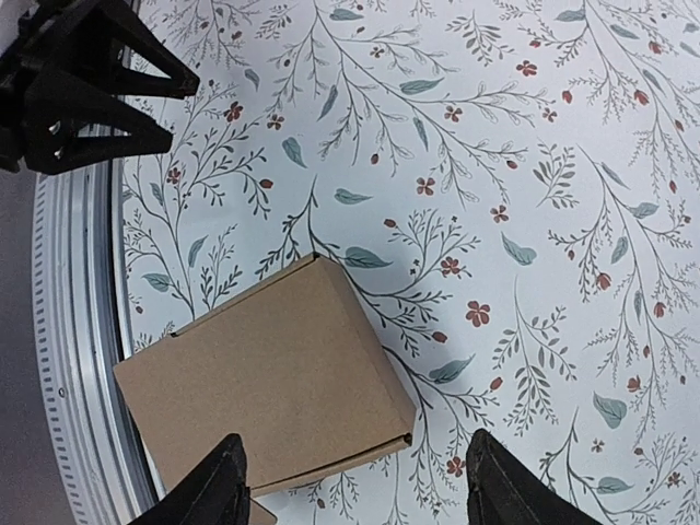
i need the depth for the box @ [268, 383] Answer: 18.8cm
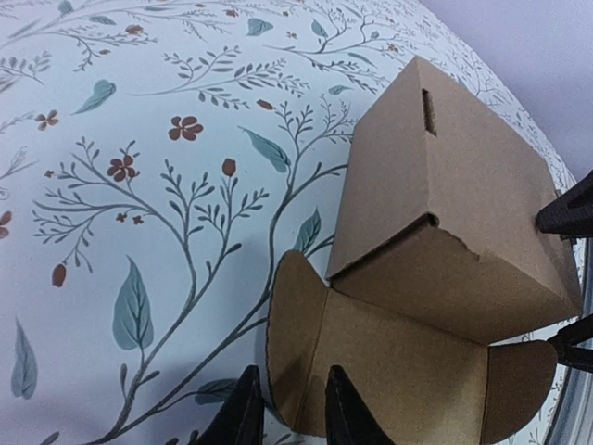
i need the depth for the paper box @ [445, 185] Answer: 8.9cm
